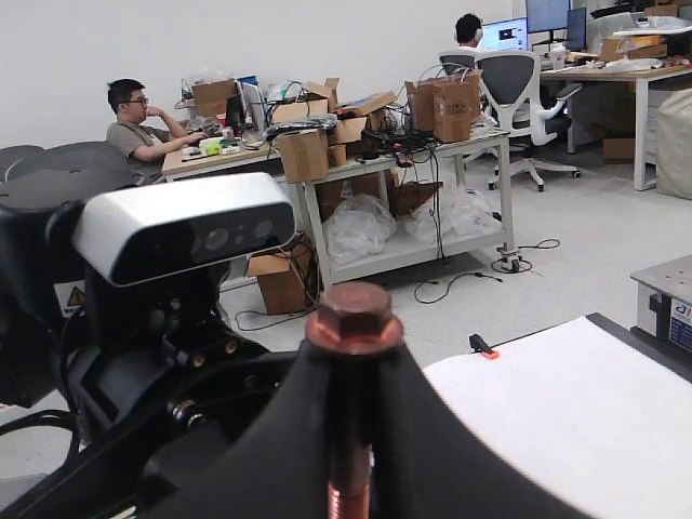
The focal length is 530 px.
How far off is the spot at pixel (661, 226) from whoever took this picture?
About 9.2 ft.

Give the depth of the spot at pixel (397, 208) relative to the camera.
About 9.7 ft.

At what distance from the camera does the spot at pixel (39, 22) appear?
About 11.2 ft.

camera distance: the spot at pixel (243, 370) less than the spot at pixel (290, 18)?
Yep.

What's the as-the-crow-flies distance from the spot at pixel (293, 114) to the spot at pixel (397, 208)?
About 2.6 ft.

camera to the spot at pixel (293, 114) distance pls
About 8.6 ft.

What's the distance to the spot at pixel (235, 148) from the camera position?
About 9.5 ft.

